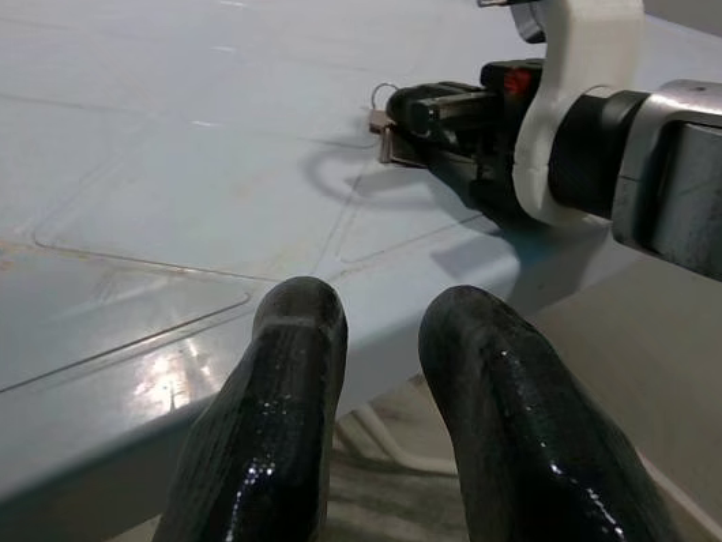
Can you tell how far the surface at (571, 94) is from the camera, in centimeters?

20.3 cm

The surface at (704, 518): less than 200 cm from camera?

yes

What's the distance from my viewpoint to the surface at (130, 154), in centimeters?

25.3 cm

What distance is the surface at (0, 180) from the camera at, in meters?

0.225 m

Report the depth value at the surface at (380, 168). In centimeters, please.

27.1 cm

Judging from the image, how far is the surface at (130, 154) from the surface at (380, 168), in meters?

0.119 m

